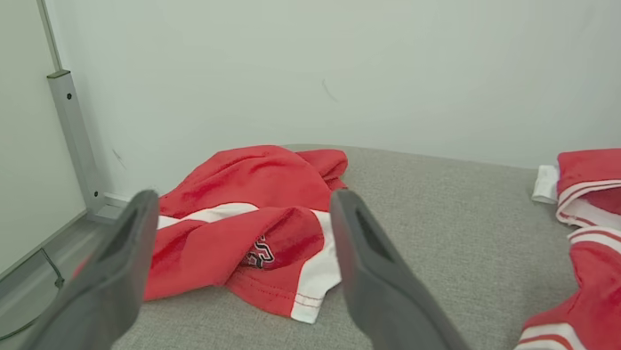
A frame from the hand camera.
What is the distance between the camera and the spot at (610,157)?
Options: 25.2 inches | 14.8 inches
14.8 inches
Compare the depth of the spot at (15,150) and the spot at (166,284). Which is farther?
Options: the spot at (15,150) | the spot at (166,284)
the spot at (15,150)
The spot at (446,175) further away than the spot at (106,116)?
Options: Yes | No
No
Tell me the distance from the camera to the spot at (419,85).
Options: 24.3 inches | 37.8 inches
24.3 inches
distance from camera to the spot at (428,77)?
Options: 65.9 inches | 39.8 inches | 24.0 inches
24.0 inches
